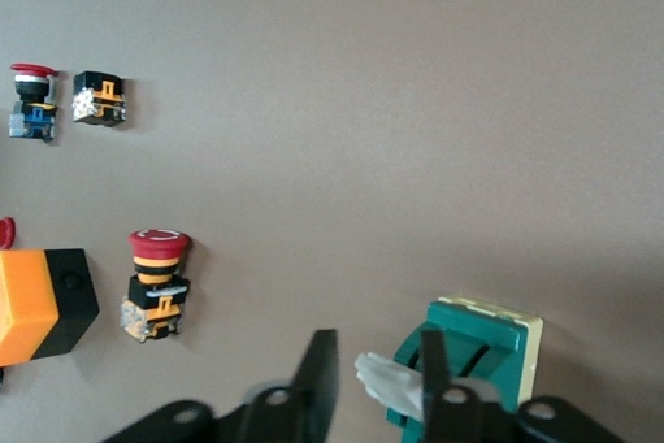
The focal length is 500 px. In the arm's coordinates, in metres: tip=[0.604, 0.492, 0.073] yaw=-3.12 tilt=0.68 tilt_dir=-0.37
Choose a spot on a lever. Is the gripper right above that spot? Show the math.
Lever: at (382, 383)
Spot straight below the gripper: (413, 358)
Gap right in the image ≈ -0.007 m
Gap up in the image ≈ -0.008 m
Image right, in the arm's axes = (cos(yaw), sin(yaw)) = (cos(-3.12), sin(-3.12)) = (-1.000, -0.022)
Image up, in the arm's axes = (-sin(yaw), cos(yaw)) = (0.022, -1.000)
Move = gap right × image right + gap up × image up = -0.007 × (-1.000, -0.022) + (-0.008) × (0.022, -1.000) = (0.007, 0.008) m
Target = tip + move = (0.604, 0.492) + (0.007, 0.008) = (0.611, 0.500) m
Distance to move = √(0.007² + 0.008²) = 0.011 m
Lined up (within 0.02 m)? 0.011 < 0.02, so yes
